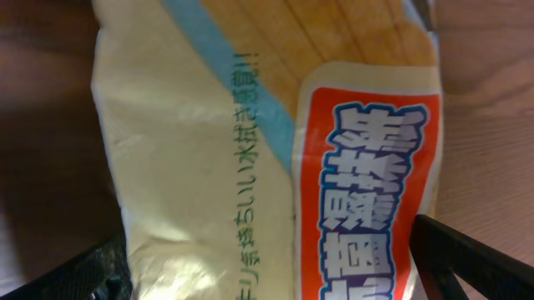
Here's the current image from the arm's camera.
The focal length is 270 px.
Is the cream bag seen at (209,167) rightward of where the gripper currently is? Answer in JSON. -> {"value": false}
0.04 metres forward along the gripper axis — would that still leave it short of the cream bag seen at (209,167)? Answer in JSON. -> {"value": false}
